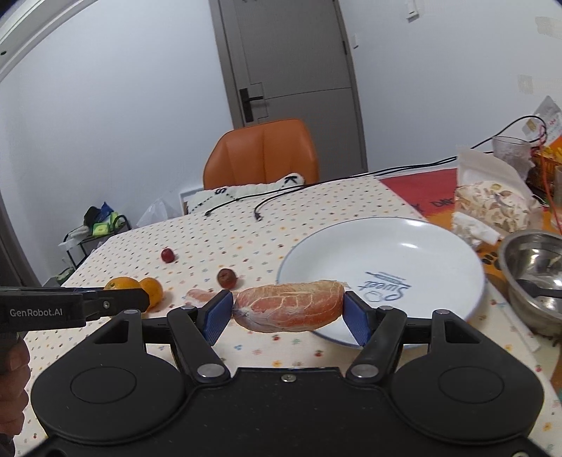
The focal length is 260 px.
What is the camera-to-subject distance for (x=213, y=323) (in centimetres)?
10.1

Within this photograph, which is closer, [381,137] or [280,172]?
[280,172]

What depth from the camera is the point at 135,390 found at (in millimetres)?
43

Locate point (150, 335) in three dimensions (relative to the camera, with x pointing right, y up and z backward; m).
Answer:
(-0.049, -0.037, -0.079)

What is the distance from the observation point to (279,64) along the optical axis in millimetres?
1503

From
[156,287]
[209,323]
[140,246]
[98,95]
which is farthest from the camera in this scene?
[98,95]

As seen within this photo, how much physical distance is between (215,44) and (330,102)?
0.907 meters

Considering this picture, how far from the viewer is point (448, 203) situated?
0.420m

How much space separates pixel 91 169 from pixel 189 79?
1.042 meters

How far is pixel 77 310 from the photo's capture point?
101mm

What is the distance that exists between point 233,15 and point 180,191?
133.7cm

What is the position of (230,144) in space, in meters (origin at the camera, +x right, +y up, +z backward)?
(-0.241, 0.357, -1.014)

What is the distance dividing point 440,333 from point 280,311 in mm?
74

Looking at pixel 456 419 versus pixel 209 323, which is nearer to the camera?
pixel 456 419

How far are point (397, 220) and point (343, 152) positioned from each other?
63.58 inches

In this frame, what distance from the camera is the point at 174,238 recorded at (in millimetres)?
502

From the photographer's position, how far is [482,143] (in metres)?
0.678

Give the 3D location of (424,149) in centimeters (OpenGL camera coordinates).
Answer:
(63.0, 38.5, -106.4)

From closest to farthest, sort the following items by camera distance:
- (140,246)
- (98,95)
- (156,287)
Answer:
(156,287)
(140,246)
(98,95)

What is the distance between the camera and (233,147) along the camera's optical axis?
1012 mm

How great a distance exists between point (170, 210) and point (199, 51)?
112.8 centimetres

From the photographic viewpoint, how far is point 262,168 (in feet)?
3.352

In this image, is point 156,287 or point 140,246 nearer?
point 156,287
